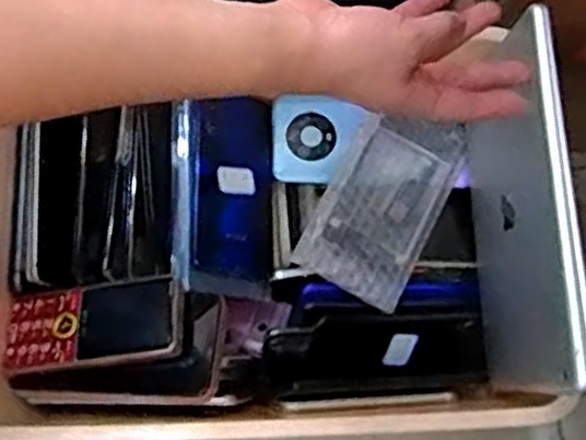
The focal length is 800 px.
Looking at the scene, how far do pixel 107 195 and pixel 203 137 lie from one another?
86mm

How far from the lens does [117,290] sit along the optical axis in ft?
1.887

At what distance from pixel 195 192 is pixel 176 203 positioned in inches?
0.65

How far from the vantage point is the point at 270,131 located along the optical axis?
0.660 meters

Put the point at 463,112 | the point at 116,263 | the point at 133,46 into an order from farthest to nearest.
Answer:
the point at 116,263, the point at 463,112, the point at 133,46

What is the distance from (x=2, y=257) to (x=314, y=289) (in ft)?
0.774

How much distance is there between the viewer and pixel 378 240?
0.628m

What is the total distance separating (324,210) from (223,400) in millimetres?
159

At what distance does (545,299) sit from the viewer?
1.984 feet

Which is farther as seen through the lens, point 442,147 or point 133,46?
point 442,147

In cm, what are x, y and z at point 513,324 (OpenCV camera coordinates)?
(16.6, 7.7, 61.5)

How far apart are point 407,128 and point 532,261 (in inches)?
5.59

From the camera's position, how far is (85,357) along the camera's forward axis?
55.8 cm

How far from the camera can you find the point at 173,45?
1.211 ft

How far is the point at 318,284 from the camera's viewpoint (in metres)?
0.632

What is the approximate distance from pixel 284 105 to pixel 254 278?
5.82 inches

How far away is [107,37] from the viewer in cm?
34.9

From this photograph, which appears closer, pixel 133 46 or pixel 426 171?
pixel 133 46

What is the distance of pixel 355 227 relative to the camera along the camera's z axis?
0.626 meters

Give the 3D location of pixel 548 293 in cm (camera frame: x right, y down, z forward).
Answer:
(18.9, 5.4, 60.4)

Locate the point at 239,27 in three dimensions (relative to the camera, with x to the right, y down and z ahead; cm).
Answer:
(-2.7, -9.7, 39.6)

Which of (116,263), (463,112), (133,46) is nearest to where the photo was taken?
(133,46)
